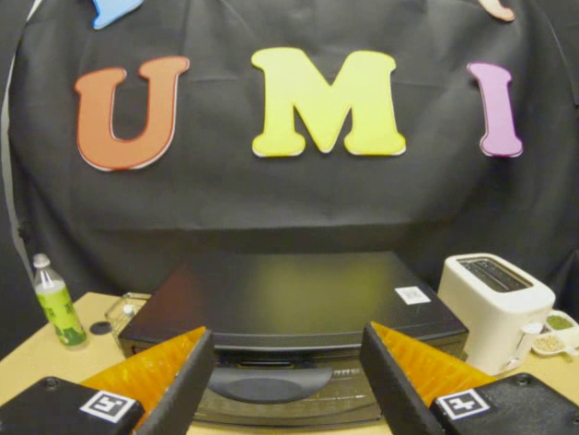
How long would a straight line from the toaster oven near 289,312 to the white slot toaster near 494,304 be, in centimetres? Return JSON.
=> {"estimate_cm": 27}
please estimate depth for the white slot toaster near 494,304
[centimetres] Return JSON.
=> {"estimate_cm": 31}
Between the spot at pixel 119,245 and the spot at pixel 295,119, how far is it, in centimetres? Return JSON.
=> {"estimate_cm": 51}
